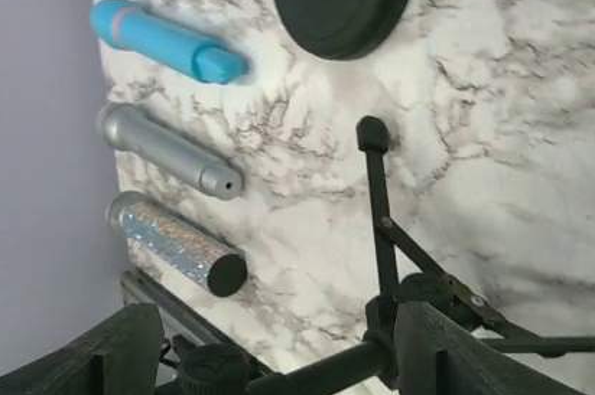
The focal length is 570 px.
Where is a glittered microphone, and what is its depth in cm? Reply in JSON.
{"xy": [215, 265], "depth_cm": 45.3}
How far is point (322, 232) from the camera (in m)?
0.373
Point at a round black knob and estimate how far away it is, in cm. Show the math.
Location: (213, 375)
Edge pixels: (178, 374), (249, 374)
Apparent size = 249 - 178 = 71 px
True size: about 2.4 cm
Depth = focal length * true size / apparent size = 570 * 2.4 / 71 = 19.3 cm
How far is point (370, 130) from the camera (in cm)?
29.6
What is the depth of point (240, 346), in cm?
52.4
